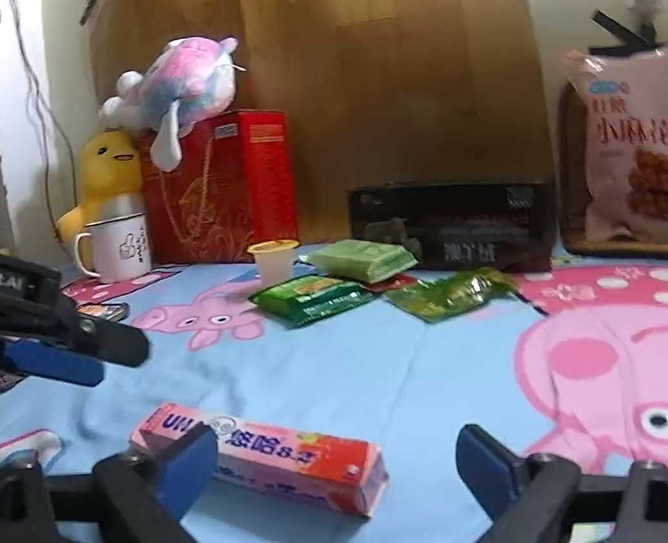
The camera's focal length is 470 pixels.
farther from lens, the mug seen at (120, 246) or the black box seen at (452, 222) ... The mug.
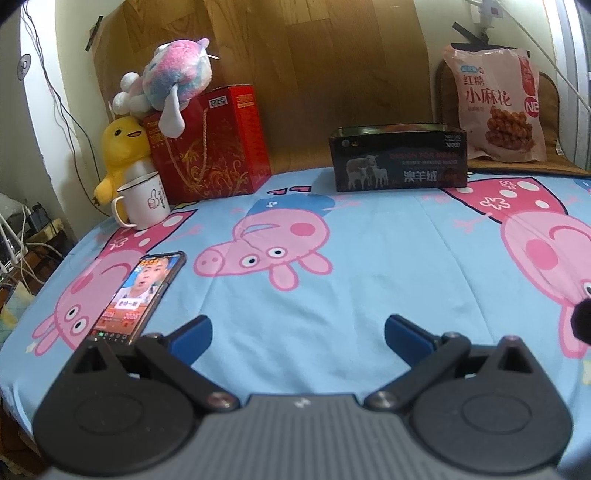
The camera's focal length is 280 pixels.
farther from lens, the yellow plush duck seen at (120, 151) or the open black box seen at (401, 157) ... The yellow plush duck.
